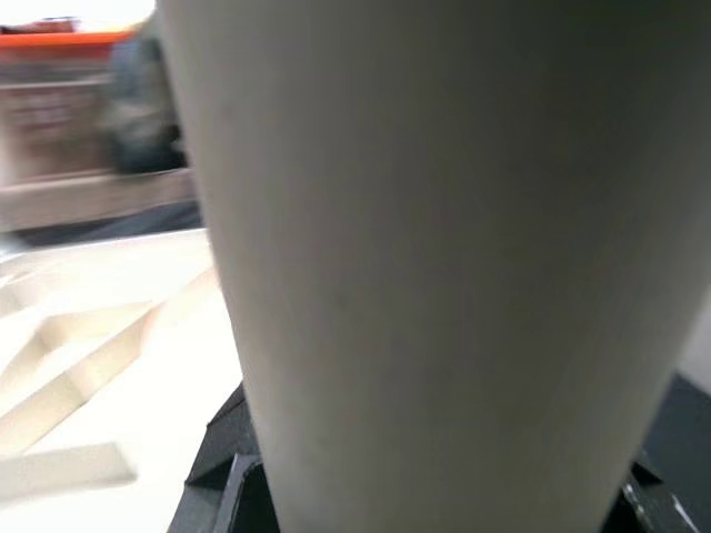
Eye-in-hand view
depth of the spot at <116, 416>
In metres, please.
0.256 metres

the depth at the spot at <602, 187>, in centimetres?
4.2 centimetres

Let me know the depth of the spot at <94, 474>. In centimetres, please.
22.5 centimetres

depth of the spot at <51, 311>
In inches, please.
13.9 inches

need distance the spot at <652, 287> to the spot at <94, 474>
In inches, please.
10.3 inches

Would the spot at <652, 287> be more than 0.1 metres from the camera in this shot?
no

